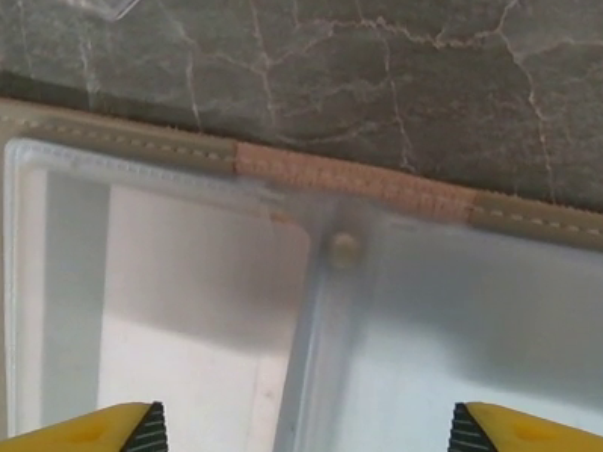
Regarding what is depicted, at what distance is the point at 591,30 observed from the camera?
0.303 feet

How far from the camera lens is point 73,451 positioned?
0.244ft

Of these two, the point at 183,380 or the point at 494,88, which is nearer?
the point at 494,88

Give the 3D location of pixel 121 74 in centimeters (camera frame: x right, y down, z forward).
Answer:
(-3.4, -2.9, 11.1)

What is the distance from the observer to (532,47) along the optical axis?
0.311ft

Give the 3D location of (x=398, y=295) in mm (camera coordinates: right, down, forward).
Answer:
(17, 12, 107)

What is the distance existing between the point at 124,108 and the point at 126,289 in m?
0.035

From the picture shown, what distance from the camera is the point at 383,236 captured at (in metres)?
0.106

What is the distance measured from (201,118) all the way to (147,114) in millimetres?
11

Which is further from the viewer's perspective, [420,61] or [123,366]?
[123,366]

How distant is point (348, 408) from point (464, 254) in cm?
3.7

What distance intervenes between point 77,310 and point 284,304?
43 mm

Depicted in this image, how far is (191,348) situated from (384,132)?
56 mm

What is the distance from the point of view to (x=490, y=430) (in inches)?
3.10

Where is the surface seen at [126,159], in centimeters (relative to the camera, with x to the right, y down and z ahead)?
(-3.4, -1.3, 11.3)

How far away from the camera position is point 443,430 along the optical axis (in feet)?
0.369

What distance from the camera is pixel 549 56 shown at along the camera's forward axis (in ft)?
0.311

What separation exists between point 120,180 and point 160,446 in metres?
0.048

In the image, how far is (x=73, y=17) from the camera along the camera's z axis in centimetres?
11.0

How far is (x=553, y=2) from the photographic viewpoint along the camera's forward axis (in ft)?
0.302

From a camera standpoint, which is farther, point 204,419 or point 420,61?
point 204,419
